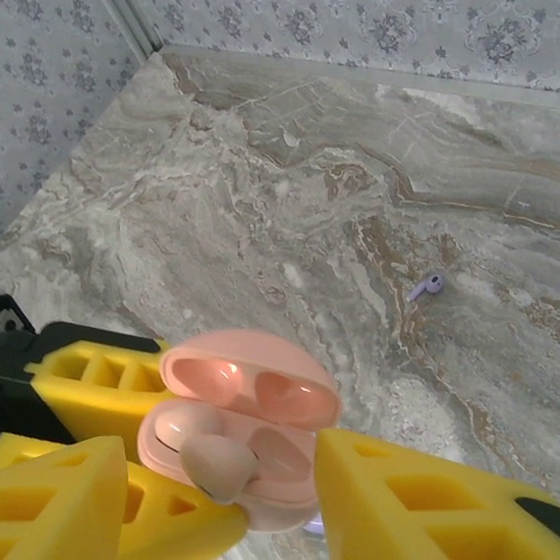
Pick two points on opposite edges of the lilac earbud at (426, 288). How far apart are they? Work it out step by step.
Actual size ≈ 3.1 cm
Endpoints: (410, 300), (442, 278)
Apparent size = sqrt((442 - 410)^2 + (300 - 278)^2) = 39 px
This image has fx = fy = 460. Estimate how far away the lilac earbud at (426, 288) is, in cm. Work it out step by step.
Distance = focal length * actual size / apparent size = 460 * 3.1 / 39 = 36.6 cm
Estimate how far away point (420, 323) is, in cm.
37.4
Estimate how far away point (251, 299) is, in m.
0.450
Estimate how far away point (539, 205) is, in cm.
38.1
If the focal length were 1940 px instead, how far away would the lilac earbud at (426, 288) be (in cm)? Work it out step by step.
Distance = focal length * actual size / apparent size = 1940 * 3.1 / 39 = 154.2 cm
